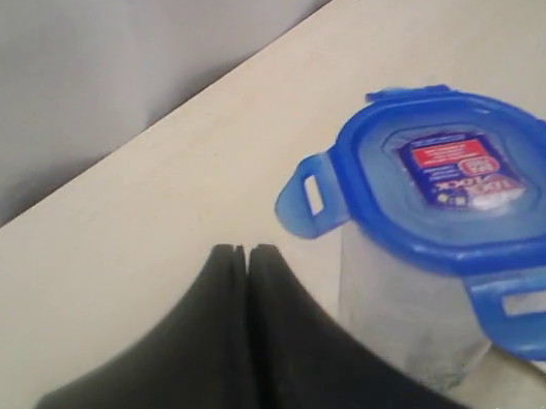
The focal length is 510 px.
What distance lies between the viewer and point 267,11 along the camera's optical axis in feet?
1.696

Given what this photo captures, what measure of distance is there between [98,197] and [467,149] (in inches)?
11.96

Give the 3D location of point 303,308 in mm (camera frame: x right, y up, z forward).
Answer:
(5, -18, 90)

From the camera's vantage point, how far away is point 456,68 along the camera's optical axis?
19.27 inches

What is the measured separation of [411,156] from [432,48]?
37.7 cm

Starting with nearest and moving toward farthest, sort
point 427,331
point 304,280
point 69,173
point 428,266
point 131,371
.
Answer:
point 131,371, point 428,266, point 427,331, point 304,280, point 69,173

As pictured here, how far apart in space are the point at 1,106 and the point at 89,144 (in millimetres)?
85

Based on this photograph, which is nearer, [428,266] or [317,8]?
[428,266]

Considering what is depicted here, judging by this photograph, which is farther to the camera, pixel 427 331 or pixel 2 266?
pixel 2 266

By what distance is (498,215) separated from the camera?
6.39 inches

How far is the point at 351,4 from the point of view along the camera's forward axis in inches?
22.66

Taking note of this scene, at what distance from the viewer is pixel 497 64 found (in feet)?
1.614

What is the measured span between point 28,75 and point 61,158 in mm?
81

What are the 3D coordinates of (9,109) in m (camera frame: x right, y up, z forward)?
(-0.188, 0.068, 0.357)

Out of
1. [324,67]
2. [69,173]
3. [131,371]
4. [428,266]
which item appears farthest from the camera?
[324,67]

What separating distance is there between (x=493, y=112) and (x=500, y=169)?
32 mm

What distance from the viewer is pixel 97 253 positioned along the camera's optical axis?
37.0cm

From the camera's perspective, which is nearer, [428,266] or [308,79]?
[428,266]

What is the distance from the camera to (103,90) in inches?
16.12

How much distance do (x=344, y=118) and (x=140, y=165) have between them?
0.183 m

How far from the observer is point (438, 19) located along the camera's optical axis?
54.7 cm

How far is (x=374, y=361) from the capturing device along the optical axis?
0.074 metres

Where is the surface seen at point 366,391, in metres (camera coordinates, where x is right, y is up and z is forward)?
(0.011, -0.022, 0.064)
